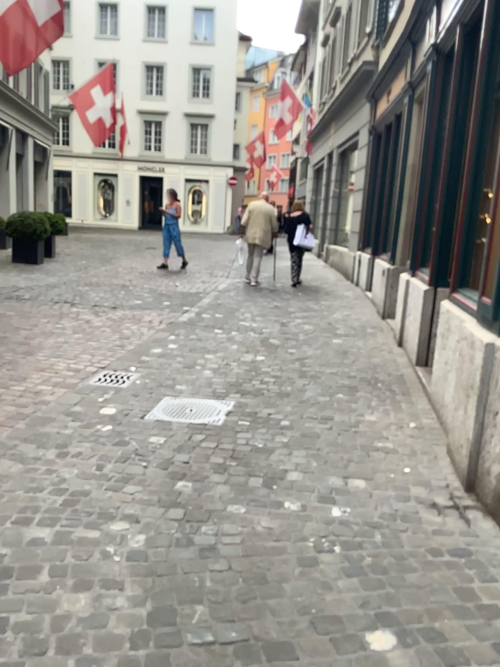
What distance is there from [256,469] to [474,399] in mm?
1160

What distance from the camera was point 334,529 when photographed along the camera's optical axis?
276 centimetres

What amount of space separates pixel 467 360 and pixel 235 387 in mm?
2038

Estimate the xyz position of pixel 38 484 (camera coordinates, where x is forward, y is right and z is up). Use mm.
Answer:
(3046, -1023, -731)

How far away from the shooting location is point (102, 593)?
2.21 meters

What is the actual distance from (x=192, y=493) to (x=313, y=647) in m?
1.17

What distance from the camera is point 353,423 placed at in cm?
414

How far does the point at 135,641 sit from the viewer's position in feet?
6.50

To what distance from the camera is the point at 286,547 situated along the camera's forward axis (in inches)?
102

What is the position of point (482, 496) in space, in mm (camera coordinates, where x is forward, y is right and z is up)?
(3060, 1120, -785)

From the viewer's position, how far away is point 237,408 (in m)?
4.36

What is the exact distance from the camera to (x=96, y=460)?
336 cm

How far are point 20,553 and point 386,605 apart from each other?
1393mm

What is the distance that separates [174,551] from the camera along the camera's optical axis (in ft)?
8.22

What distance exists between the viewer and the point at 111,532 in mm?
2620

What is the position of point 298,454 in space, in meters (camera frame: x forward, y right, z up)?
(3.61, 0.28, -0.69)
